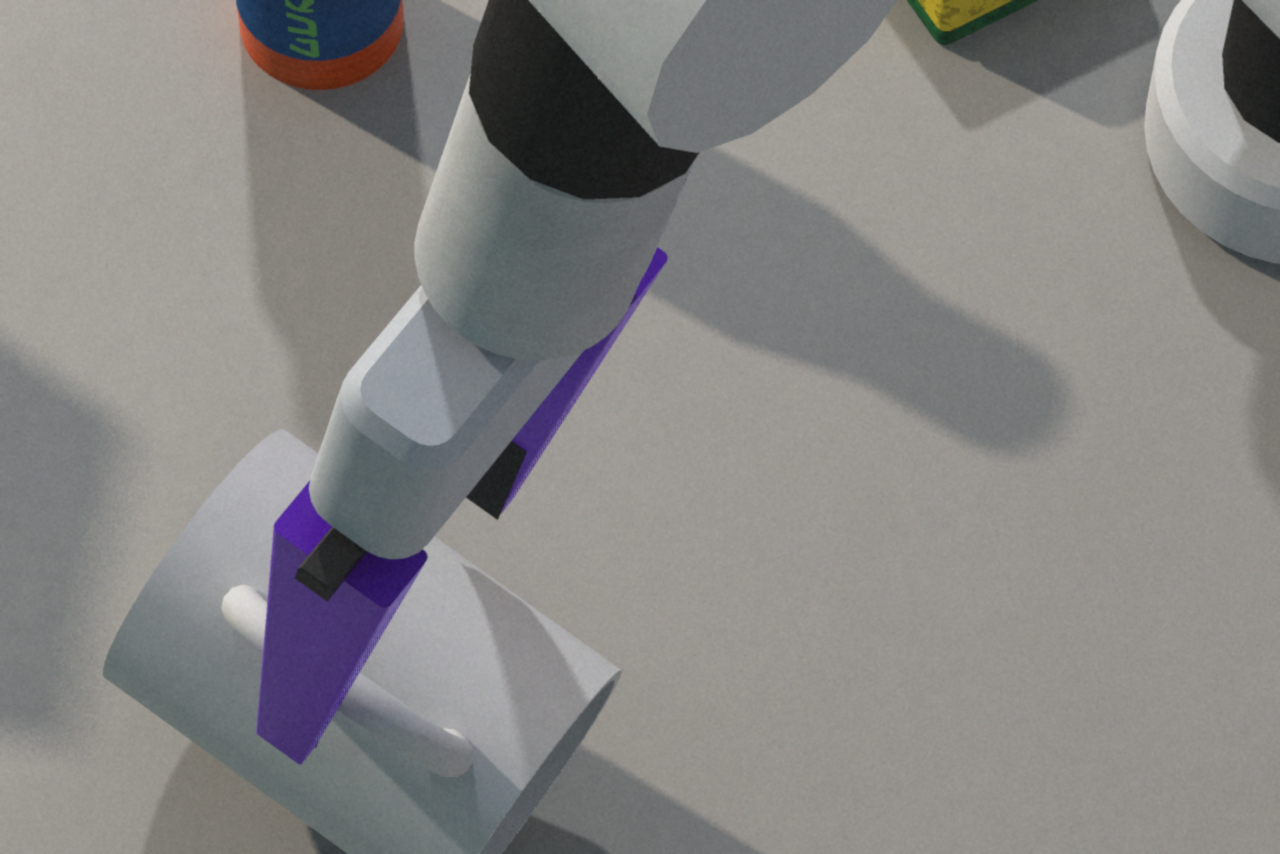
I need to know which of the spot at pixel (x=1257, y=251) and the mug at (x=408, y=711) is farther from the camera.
The spot at pixel (x=1257, y=251).
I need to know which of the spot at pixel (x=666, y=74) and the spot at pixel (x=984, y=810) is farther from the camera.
The spot at pixel (x=984, y=810).
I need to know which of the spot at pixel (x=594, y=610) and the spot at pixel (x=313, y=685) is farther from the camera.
The spot at pixel (x=594, y=610).
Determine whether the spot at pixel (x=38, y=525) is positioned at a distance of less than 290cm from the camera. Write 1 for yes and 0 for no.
1
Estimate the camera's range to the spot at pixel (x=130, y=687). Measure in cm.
Around 115.0cm.
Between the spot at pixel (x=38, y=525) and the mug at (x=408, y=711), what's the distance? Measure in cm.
Around 18.1cm.
